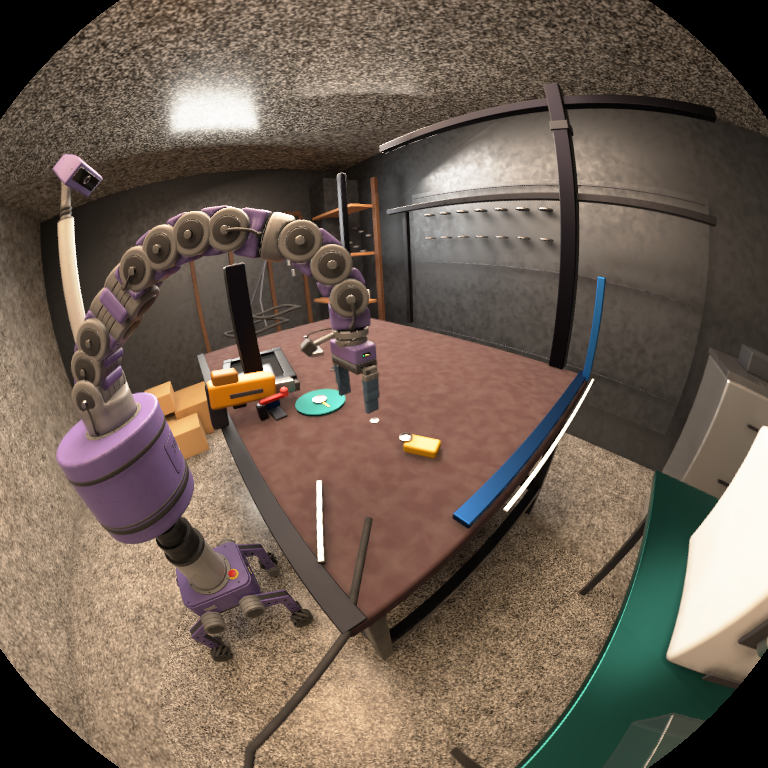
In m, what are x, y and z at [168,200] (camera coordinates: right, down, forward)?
(-2.246, -1.913, 1.865)

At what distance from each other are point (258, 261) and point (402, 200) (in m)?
1.744

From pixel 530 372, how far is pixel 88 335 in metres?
1.460

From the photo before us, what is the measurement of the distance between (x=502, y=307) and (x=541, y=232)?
0.693 metres

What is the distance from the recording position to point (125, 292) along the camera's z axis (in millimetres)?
355

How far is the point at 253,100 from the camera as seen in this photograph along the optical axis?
1017 millimetres

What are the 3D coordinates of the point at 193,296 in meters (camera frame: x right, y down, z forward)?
(-2.060, -0.946, 2.454)

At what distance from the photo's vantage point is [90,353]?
349 millimetres

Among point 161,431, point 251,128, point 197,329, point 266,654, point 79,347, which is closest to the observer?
point 79,347

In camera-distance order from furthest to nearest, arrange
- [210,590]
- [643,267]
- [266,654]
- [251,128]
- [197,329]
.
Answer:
[197,329] > [251,128] > [643,267] > [266,654] > [210,590]

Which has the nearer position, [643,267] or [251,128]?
[643,267]

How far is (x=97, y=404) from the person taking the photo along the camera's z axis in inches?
14.84

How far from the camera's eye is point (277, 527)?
1.627ft

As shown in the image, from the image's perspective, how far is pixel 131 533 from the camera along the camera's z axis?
403 millimetres

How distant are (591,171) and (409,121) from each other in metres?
1.519

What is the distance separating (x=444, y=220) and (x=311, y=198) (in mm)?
1785

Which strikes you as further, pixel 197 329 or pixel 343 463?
pixel 197 329

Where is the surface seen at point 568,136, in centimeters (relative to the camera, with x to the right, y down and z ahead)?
(75.8, -101.7, 64.8)

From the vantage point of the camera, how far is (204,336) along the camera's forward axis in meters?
2.634

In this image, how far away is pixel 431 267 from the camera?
2.472 m

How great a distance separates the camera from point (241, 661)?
665mm

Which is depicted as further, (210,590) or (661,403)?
(661,403)

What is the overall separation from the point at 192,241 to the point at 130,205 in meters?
3.032
